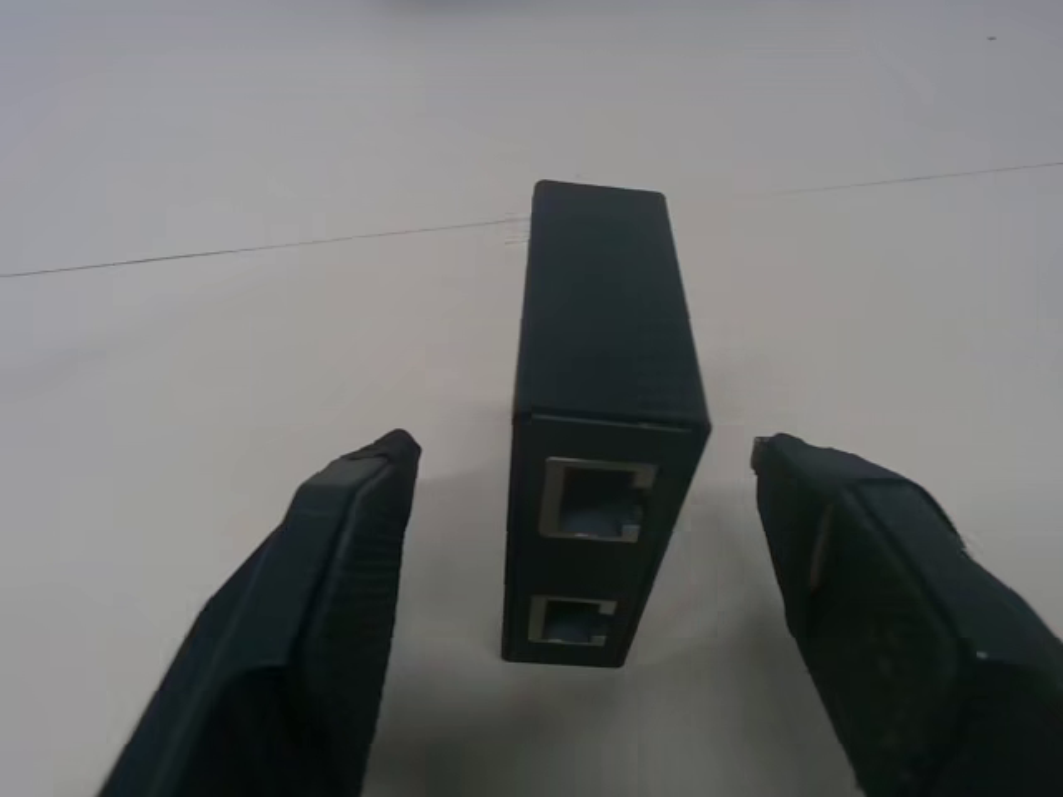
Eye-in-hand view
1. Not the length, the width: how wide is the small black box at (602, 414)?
About 0.020 metres.
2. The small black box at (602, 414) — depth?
About 0.066 metres.
